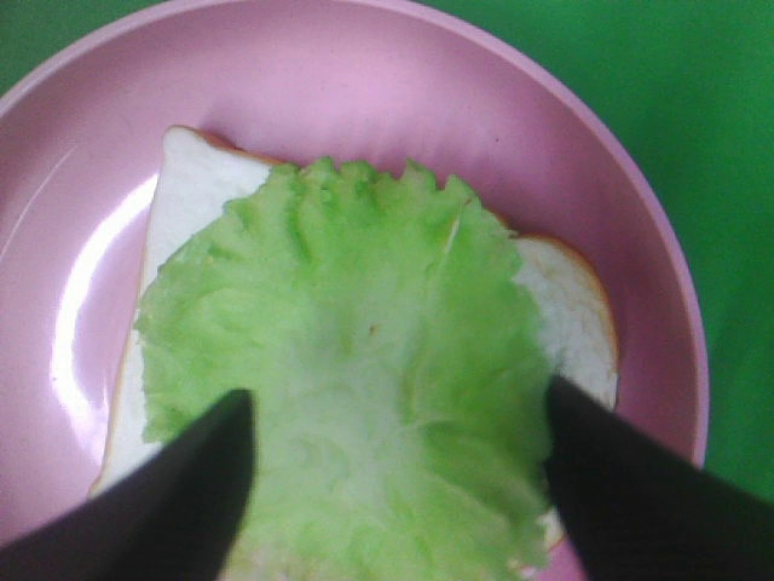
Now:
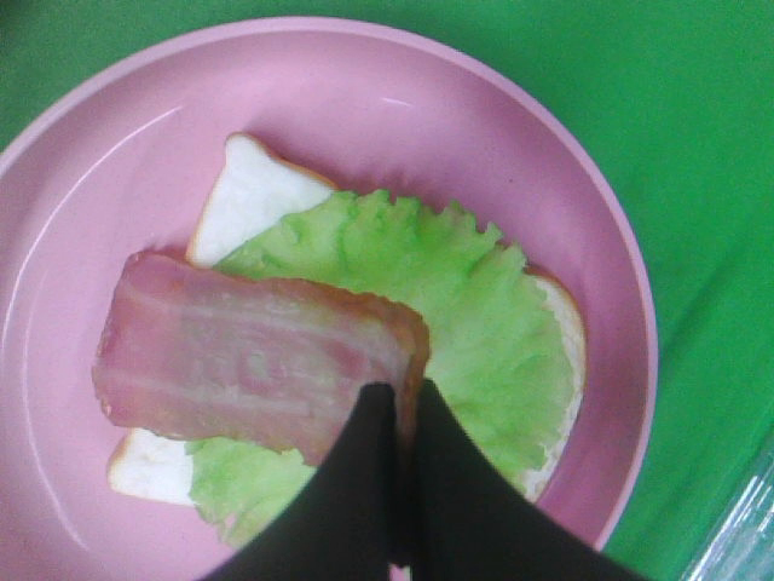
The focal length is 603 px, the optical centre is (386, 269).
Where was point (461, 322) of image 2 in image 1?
[434, 292]
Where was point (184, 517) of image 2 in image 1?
hidden
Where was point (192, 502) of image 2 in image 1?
hidden
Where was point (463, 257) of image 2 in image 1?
[425, 220]
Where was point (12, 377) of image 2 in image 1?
out of view
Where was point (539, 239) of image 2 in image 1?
[523, 194]
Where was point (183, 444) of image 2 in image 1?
hidden
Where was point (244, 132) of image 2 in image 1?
[189, 128]
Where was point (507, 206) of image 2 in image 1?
[480, 164]
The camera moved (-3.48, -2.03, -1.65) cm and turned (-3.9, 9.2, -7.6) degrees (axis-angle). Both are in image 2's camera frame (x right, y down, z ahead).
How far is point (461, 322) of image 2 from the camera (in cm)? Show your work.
Match in image 1: (434, 292)
Lens distortion: small
Without the rotation = (434, 292) rotated by (3.9, -9.2, 7.6) degrees = (336, 251)
Parallax in x = 336 - 461 = -125 px
Pixels from centre = 336 - 386 = -50 px
Depth = (focal length * move right - pixels from centre * move ahead) / parallax = (603 * (-3.48) - (-50) * (-1.65)) / (-125) = (-2098.44 - 82.5) / (-125) = -2180.94 / (-125) = 17.4 cm
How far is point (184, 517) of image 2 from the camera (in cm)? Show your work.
Match in image 1: hidden, so can't triangulate
Depth by eye: about 19.6 cm
